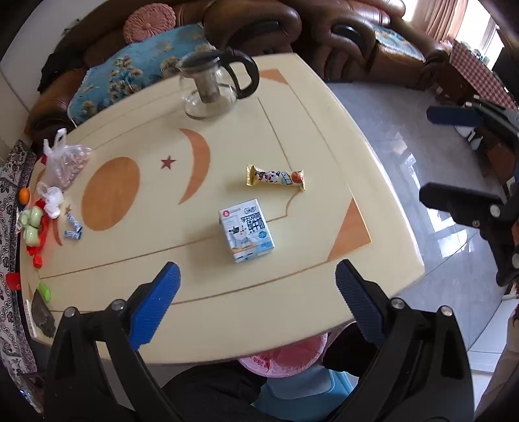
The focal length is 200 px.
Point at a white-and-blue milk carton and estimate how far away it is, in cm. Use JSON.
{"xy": [247, 229], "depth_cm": 30.0}
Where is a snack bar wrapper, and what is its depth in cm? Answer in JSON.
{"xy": [276, 177], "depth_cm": 34.8}
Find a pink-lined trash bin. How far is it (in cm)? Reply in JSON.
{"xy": [282, 359], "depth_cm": 48.2}
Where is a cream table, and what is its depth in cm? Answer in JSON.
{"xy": [227, 299], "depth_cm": 30.4}
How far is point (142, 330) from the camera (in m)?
0.064
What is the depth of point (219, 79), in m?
0.368
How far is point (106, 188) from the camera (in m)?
0.382
